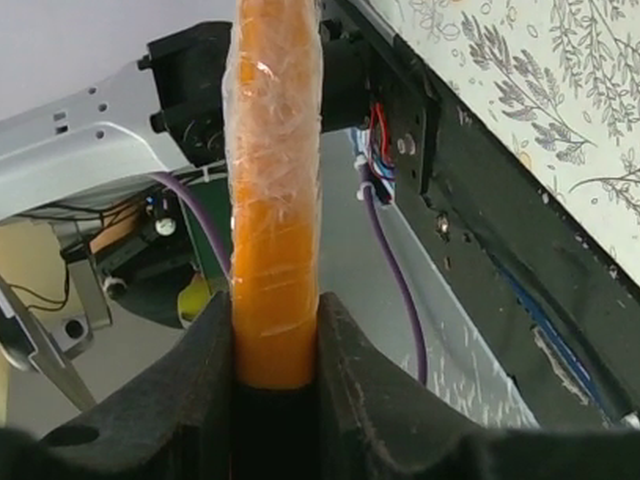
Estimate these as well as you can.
How far does the camera sit from the spot at pixel (331, 81)?
Answer:
approx. 45.4 cm
The spot at pixel (252, 378) nearer to the lens than the spot at pixel (27, 178)?
Answer:
yes
Please identify which of the spot at pixel (7, 299) and the spot at pixel (315, 315) is nearest the camera.
Answer:
the spot at pixel (315, 315)
Could you check which is nearer to the camera, the spot at pixel (604, 255) or the spot at pixel (338, 0)?
Answer:
the spot at pixel (604, 255)
Say how far the spot at pixel (252, 378) is from the spot at pixel (27, 178).
Answer:
approx. 37.1 cm
Tell me how far it is between the spot at pixel (331, 81) and the spot at pixel (338, 0).
Answer:
approx. 9.1 cm
